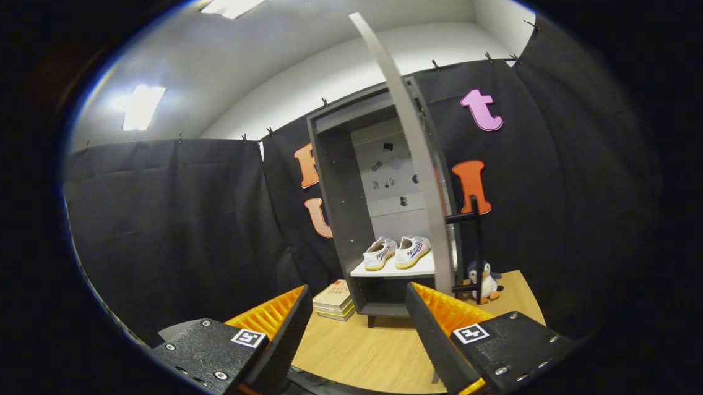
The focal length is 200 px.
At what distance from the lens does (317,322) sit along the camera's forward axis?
0.720 meters

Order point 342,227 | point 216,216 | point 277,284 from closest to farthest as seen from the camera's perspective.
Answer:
1. point 342,227
2. point 216,216
3. point 277,284

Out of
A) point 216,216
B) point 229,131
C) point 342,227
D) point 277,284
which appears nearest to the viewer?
point 342,227

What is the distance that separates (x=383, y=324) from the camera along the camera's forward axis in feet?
2.073

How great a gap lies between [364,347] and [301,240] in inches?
34.94

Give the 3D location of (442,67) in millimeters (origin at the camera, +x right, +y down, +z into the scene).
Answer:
(481, -805, 784)

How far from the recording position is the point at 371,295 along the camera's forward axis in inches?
27.57

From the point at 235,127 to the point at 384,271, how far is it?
2.201m

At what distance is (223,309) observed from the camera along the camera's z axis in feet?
2.655

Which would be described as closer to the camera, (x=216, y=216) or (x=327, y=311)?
(x=327, y=311)

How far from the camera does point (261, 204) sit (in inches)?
50.17

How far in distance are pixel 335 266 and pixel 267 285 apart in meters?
0.478

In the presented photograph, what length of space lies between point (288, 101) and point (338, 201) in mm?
1329

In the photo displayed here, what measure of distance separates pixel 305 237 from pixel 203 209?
2.200 feet

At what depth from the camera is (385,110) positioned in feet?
1.960

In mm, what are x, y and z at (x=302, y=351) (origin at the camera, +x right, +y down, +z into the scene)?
(-180, 634, 506)

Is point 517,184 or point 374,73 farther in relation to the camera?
point 374,73

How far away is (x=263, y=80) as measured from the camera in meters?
1.706

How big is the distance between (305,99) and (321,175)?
1135 mm

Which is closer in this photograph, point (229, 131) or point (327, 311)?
point (327, 311)

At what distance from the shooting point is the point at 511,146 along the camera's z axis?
0.685m

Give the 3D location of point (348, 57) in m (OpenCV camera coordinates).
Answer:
(-0.027, -1.257, 1.221)

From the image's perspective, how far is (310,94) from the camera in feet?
4.506
